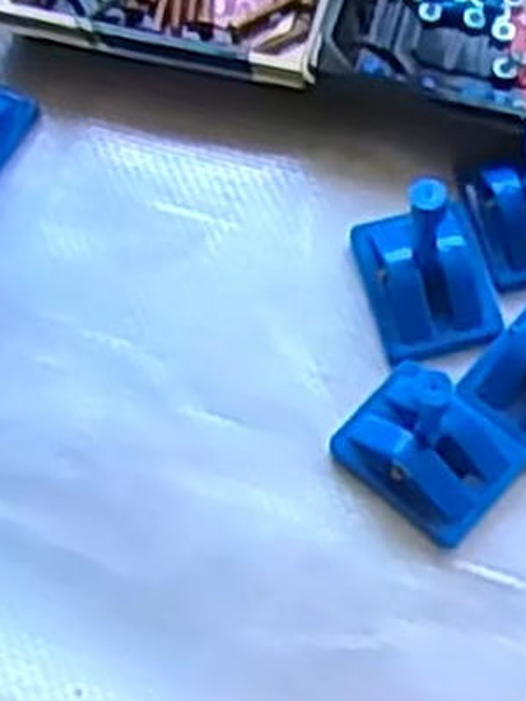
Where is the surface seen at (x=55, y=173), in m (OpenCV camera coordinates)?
(-0.063, -0.054, 0.423)

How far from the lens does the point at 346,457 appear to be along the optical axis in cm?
37.1

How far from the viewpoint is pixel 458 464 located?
361mm

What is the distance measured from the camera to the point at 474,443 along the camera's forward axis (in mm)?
361

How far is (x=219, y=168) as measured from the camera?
417 mm

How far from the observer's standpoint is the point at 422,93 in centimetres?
40.5

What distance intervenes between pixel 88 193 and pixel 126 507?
0.102 metres

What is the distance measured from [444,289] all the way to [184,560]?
10.2 cm

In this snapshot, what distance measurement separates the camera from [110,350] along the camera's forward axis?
39.3 centimetres

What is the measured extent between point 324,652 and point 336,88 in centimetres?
16.4

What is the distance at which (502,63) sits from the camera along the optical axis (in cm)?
42.1

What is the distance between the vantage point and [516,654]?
13.68 inches

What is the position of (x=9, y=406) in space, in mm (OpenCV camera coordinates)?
(-70, 16, 388)

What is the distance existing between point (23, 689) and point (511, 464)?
0.453 feet

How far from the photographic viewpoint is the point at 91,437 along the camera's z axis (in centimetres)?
38.1

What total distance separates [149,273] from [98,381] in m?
0.037

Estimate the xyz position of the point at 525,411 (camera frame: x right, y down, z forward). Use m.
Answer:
(0.070, 0.016, 0.364)
